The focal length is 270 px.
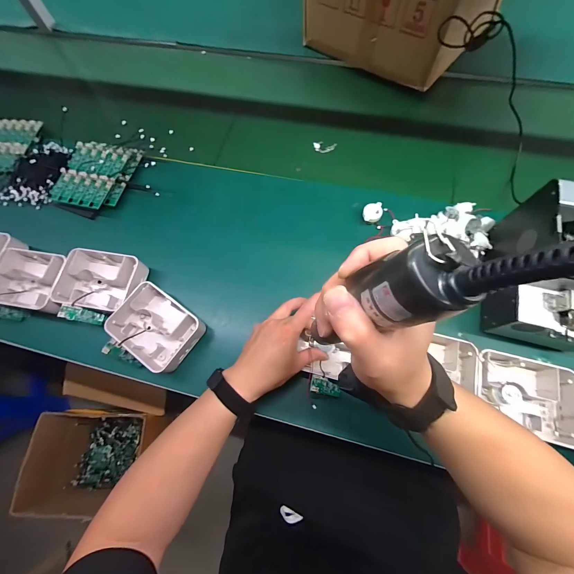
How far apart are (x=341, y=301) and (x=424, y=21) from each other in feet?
2.22

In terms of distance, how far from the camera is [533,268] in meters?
0.09

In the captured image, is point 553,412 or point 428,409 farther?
point 553,412

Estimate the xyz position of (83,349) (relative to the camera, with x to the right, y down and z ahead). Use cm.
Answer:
(-42.4, 13.0, 55.8)

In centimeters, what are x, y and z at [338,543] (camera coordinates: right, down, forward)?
(7.7, 38.3, 39.9)

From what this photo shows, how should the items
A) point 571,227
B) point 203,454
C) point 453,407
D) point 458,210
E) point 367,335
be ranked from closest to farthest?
point 367,335 → point 453,407 → point 203,454 → point 571,227 → point 458,210

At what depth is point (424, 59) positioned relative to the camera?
1.846 feet

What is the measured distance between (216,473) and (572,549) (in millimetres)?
746

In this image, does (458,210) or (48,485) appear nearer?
(458,210)

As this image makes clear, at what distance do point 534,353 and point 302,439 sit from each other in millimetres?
396

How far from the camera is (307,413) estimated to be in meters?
0.40

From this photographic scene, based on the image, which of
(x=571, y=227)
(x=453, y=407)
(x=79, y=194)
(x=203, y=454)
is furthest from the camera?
(x=79, y=194)

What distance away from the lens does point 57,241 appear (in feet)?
1.91

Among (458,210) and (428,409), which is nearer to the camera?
(428,409)

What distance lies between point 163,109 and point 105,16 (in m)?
0.74

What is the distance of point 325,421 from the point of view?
39.8cm

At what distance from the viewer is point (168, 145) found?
53.4 centimetres

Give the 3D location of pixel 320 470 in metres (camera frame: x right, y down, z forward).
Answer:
(0.056, 0.310, 0.453)

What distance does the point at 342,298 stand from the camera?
16.1 centimetres

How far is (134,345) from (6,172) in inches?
20.13

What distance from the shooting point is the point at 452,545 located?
1.284ft

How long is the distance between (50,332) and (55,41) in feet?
3.15

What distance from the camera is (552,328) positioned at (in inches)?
13.71
